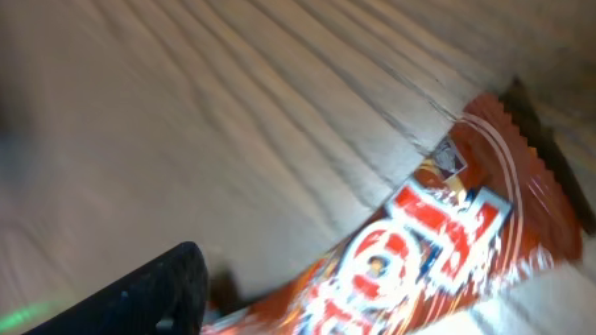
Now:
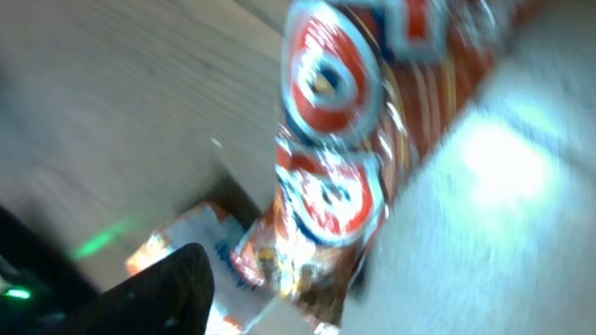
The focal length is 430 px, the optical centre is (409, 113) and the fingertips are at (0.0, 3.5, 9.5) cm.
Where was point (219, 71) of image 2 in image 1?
[245, 198]
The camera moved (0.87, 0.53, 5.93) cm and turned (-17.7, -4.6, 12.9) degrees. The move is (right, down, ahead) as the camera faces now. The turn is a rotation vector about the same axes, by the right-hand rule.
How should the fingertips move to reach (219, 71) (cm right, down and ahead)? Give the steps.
Match in image 1: (245, 198)
Lens distortion: small
With the camera's turn undone = (245, 198) rotated by (17.7, 4.6, -12.9) degrees = (294, 94)
Disparity in x = 294 - 219 = 75 px
Pixels from centre = 294 - 409 = -115 px
Depth = (focal length × move right - pixels from centre × move ahead) / disparity = (430 × 0.87 - (-115) × 5.93) / 75 = (374.1 - (-681.95)) / 75 = 1056.05 / 75 = 14.1 cm
Right of the camera = (x - centre x) × depth / focal length = (219 - 409) × 14.1 / 430 = -6.2 cm
Down from the camera = (y - centre y) × depth / focal length = (71 - 113) × 14.1 / 430 = -1.4 cm
Offset = (right, down, depth) - fingertips = (-6.2, -1.4, 14.1) - (0.0, 3.5, 9.5) = (-6.2, -4.9, 4.6) cm
Between the fingers? no
